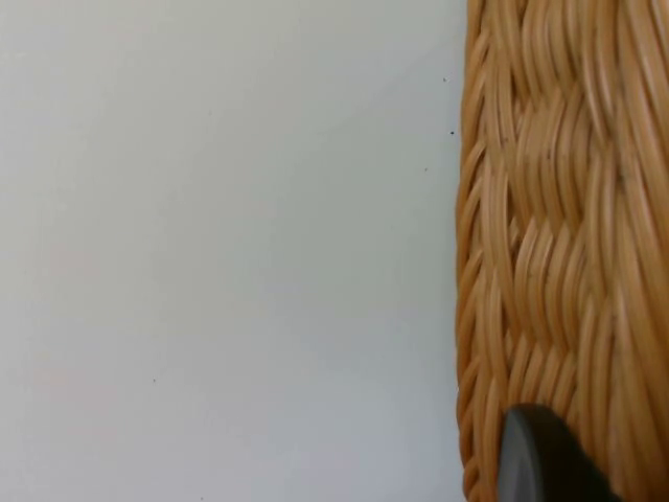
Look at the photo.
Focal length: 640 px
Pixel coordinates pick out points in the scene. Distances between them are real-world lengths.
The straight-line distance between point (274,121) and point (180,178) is 1.8 inches.
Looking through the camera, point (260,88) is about 10.3 inches away.
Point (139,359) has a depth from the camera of 9.7 inches.
